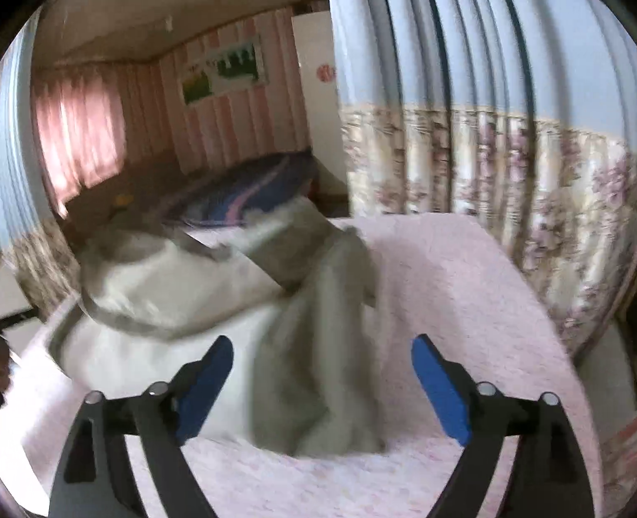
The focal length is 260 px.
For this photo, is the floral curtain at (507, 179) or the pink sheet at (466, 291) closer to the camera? The pink sheet
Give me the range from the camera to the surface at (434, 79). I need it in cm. 37.5 centimetres
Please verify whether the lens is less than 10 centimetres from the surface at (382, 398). No
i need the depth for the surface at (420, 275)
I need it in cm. 34.1 centimetres
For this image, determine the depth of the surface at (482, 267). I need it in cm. 32.9 centimetres
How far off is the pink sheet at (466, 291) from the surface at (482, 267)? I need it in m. 0.071 metres
